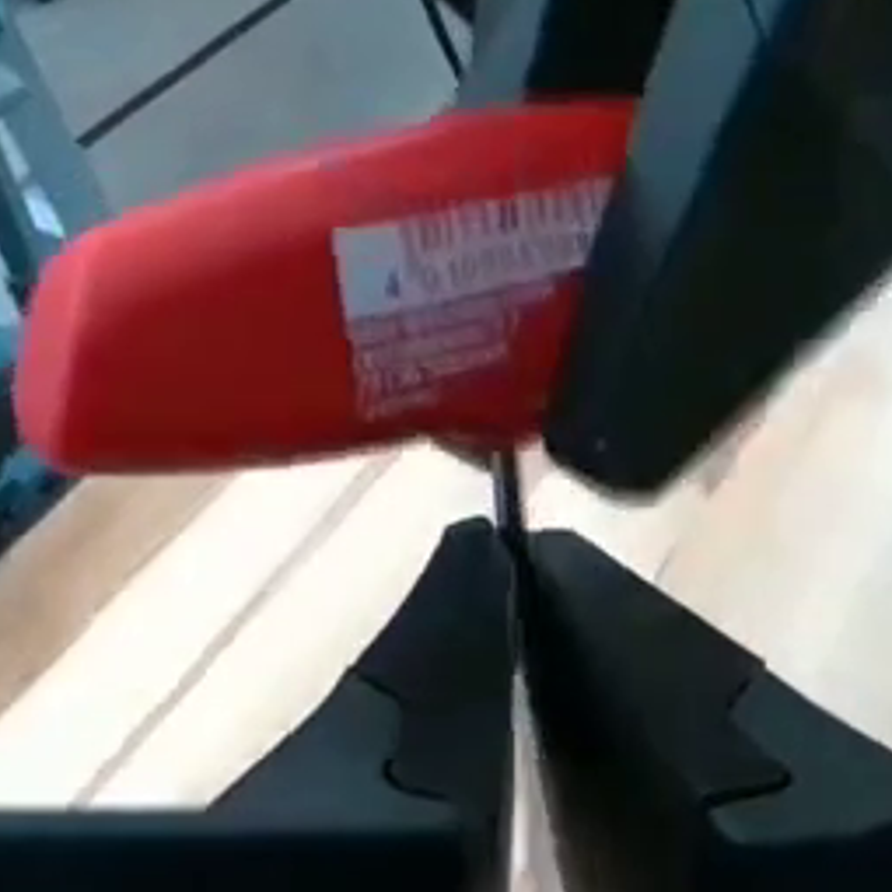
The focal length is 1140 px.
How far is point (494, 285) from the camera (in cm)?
9.1
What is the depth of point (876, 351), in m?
0.315
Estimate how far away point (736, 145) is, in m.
0.086
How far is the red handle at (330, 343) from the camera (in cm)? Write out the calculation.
Physical span ≈ 2.4 cm
Edge pixels: (315, 152), (339, 452)
Apparent span = √((339 - 315)² + (452 - 152)²) = 301 px
Depth = focal length · physical span / apparent span = 1140 · 2.4 / 301 = 9.1 cm
